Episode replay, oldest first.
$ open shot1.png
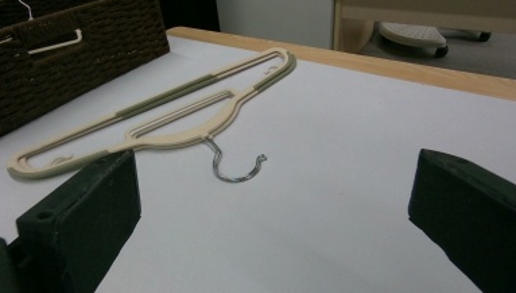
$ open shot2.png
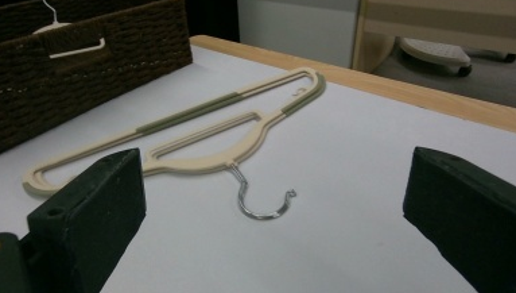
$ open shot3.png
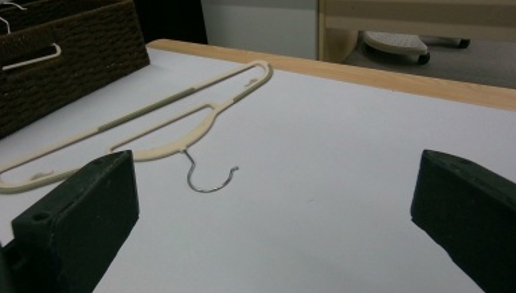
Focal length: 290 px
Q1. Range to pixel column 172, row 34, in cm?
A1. 147.5 cm

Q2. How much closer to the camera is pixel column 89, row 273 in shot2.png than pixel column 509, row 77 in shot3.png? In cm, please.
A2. 142.2 cm

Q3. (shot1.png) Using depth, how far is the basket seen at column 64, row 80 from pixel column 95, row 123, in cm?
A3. 10.8 cm

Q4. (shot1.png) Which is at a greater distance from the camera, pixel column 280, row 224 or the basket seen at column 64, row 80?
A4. the basket seen at column 64, row 80

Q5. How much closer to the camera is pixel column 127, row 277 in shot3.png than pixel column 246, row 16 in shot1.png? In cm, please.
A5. 145.3 cm

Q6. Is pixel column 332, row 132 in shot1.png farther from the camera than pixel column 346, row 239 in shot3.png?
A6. yes

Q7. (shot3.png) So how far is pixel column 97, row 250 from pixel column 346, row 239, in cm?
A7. 19.7 cm

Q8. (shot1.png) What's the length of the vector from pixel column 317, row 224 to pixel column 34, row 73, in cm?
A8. 41.7 cm

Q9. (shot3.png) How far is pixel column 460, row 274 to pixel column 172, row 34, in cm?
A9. 154.8 cm

